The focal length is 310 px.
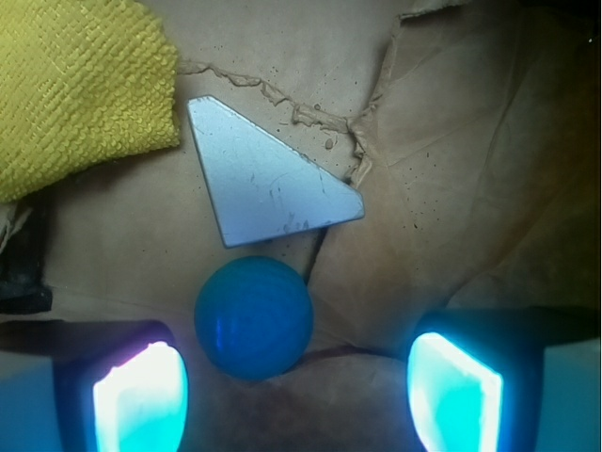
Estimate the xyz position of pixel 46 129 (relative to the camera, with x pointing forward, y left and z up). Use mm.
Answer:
(84, 69, 29)

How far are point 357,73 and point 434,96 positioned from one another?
30 millimetres

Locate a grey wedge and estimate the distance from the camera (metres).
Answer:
[267, 174], 0.089 metres

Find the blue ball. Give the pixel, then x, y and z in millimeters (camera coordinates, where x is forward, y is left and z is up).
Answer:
[254, 319], at (97, 10, -28)

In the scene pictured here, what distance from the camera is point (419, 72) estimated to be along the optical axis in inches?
4.35

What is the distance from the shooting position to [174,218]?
0.383 feet

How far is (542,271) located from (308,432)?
111mm

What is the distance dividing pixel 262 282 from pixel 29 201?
0.089 meters

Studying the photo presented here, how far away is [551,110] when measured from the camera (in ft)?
0.360

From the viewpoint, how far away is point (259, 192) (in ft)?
0.292

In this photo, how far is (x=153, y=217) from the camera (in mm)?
116

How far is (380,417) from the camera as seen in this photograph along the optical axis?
120 mm

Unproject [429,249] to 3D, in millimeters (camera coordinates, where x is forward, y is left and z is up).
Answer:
(120, -56, -7)

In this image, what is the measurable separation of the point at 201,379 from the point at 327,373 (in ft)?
0.163

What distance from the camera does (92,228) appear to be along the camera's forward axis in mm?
115

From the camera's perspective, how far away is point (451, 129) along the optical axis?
115 millimetres
